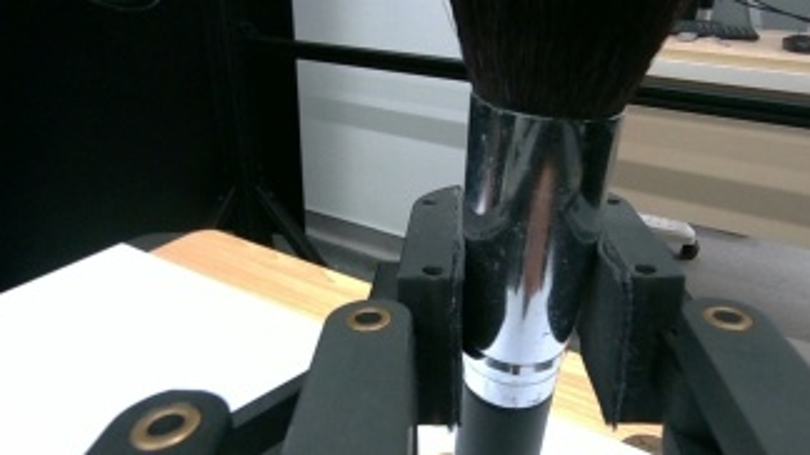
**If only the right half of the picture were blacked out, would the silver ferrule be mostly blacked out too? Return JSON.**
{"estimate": "yes"}

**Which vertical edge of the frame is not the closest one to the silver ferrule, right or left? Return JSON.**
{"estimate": "left"}

